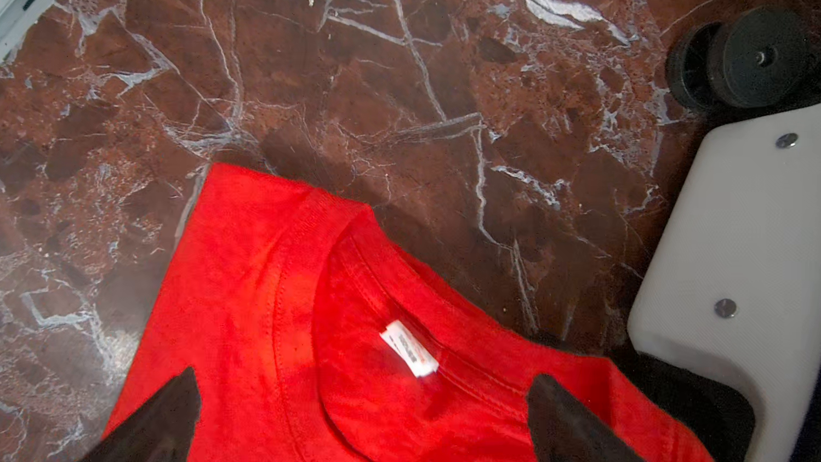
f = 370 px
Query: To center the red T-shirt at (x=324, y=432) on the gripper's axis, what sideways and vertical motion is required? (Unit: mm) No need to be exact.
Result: left 17; down 97
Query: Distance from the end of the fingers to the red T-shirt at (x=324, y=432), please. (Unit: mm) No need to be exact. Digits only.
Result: 111
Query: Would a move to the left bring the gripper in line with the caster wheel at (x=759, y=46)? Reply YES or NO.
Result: NO
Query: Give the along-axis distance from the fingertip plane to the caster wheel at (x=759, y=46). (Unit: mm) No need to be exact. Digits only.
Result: 176
